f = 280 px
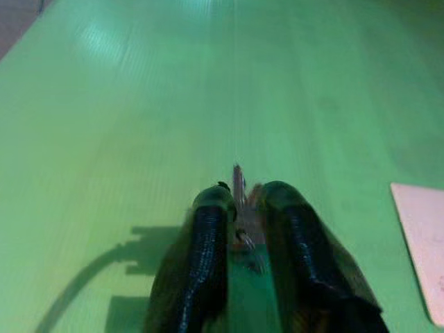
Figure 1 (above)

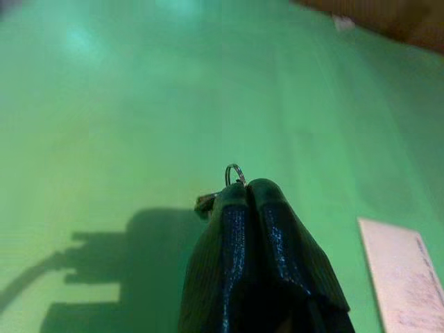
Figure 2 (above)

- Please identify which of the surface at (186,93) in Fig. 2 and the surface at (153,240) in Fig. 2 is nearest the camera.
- the surface at (153,240) in Fig. 2
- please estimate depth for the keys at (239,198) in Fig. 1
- roughly 0.155 meters
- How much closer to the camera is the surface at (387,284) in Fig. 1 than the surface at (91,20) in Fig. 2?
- 0.094 meters
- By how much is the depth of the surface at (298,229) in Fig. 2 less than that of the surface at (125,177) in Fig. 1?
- 0.090 meters
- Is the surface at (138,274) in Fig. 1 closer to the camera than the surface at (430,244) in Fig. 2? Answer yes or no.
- yes
